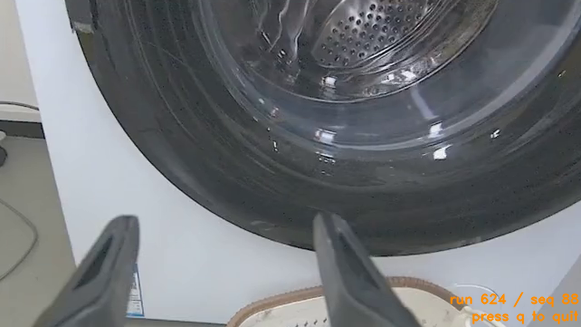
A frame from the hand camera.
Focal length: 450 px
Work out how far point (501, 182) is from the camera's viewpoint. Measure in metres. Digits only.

0.441

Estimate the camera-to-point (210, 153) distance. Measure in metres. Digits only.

0.417

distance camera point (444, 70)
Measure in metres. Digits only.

0.474

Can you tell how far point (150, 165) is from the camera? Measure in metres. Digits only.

0.450

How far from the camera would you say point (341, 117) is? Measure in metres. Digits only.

0.476

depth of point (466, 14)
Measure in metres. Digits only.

0.452

